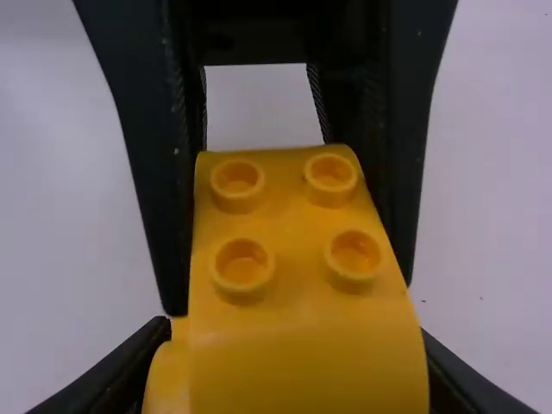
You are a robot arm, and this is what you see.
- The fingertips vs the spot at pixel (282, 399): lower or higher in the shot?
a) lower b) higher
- b)
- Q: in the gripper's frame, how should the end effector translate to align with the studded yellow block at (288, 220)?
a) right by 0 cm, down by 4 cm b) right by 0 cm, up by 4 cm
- b)
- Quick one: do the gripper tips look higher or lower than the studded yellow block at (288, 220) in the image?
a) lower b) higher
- a)
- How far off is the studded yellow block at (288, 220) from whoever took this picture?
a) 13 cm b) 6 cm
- b)
